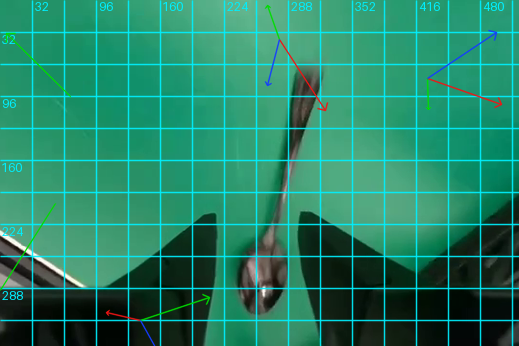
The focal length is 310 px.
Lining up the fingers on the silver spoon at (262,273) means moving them two centimetres right and ten centimetres down.
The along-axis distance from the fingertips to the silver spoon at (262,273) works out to ten centimetres.
